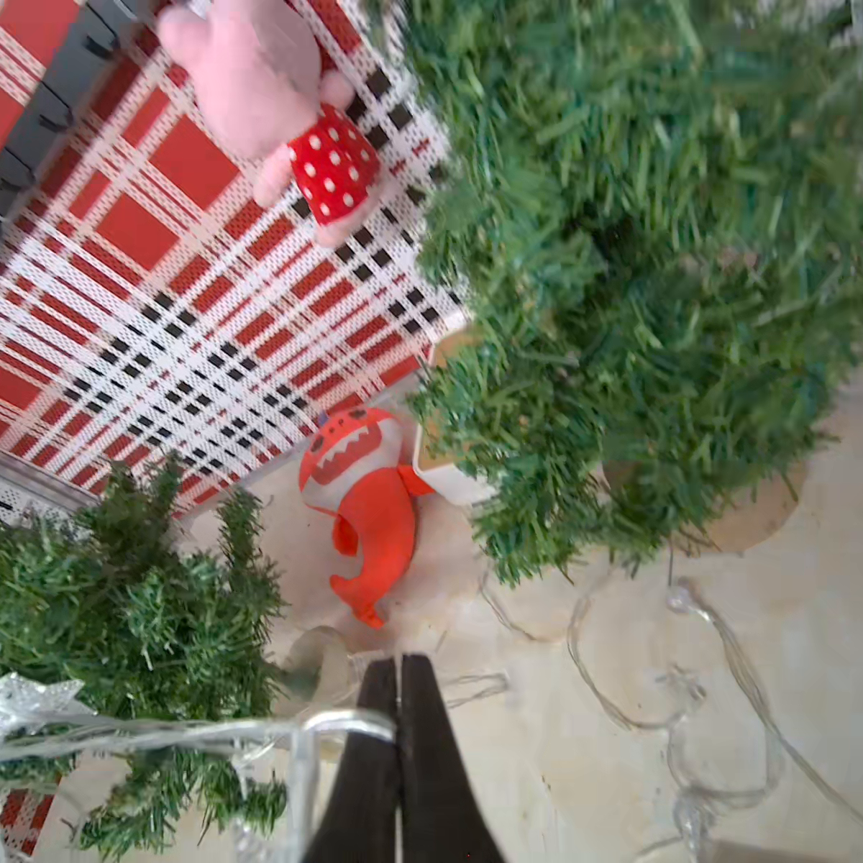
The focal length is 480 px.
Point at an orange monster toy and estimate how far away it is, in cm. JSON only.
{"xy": [358, 483], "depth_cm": 49.1}
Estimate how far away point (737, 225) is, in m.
0.146
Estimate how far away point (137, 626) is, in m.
0.279
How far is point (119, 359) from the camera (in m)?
0.695
